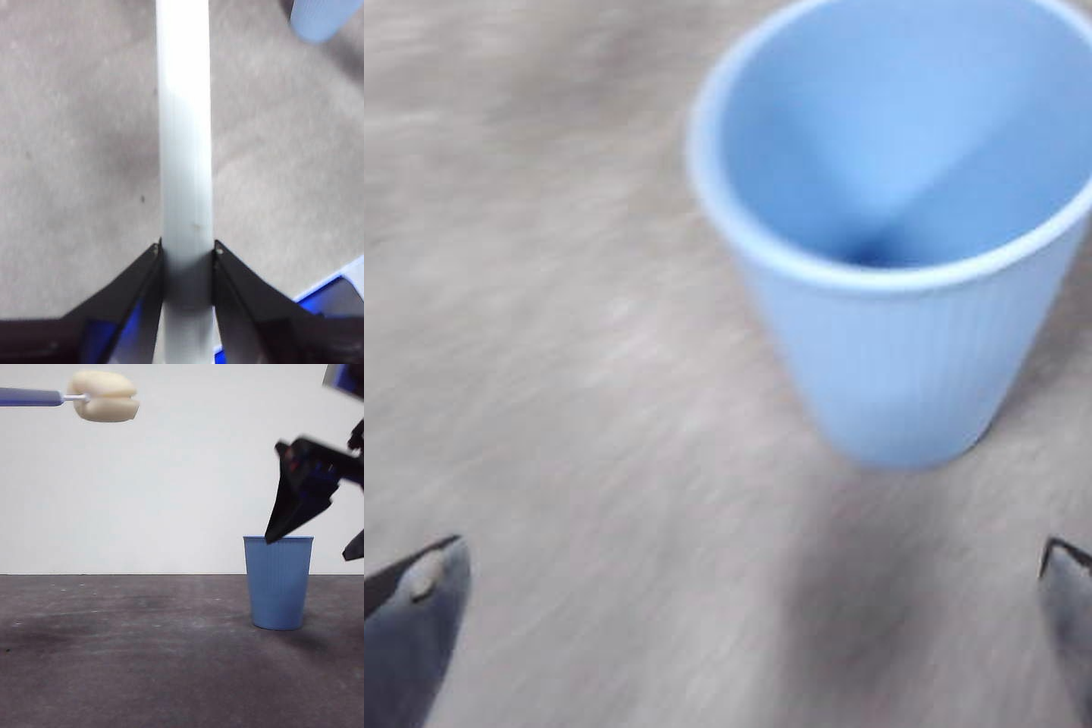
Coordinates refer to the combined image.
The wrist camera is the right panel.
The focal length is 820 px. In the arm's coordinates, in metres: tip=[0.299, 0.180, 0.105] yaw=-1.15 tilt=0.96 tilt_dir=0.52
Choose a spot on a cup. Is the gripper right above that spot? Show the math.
Cup: at (918, 219)
Where the gripper would land: (804, 696)
Offset right in the image ≈ 0.038 m
Offset up in the image ≈ 0.109 m
Image right, in the arm's axes = (cos(yaw), sin(yaw)) = (cos(-1.15), sin(-1.15)) = (0.408, -0.913)
Image up, in the arm's axes = (-sin(yaw), cos(yaw)) = (0.913, 0.408)
Move = offset right · image right + offset up · image up = 0.038 · (0.408, -0.913) + 0.109 · (0.913, 0.408) = (0.115, 0.010) m
New position = tip + move = (0.299, 0.180) + (0.115, 0.010) = (0.414, 0.190) m
Distance to move = √(0.115² + 0.010²) = 0.115 m
Lined up (within 0.02 m)? 0.115 ≥ 0.02, so no
